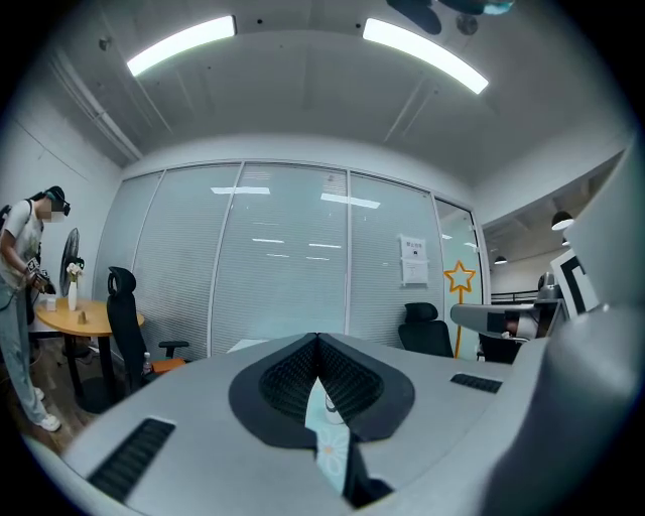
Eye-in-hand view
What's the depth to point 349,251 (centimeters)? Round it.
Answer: 129
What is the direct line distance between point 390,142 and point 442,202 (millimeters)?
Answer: 1084
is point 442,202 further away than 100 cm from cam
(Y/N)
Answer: Y
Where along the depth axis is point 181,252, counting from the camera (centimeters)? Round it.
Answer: 110
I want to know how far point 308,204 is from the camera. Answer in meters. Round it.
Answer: 1.34
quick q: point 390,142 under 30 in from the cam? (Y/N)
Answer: N
